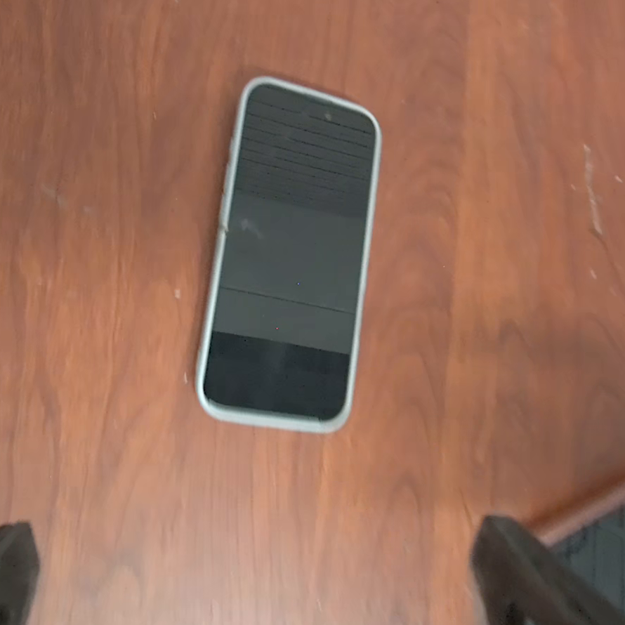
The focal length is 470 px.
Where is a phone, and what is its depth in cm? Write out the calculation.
Location: (277, 363)
Edge pixels: (269, 426), (312, 90)
Size in pixels = sqrt((312 - 269)**2 + (426 - 90)**2) = 339 px
Real size ~ 15.1 cm
Distance from the camera = focal length * real size / size in pixels = 470 * 15.1 / 339 = 20.9 cm
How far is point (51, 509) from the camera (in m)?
0.19
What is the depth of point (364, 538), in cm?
22.3
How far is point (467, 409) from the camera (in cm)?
24.6
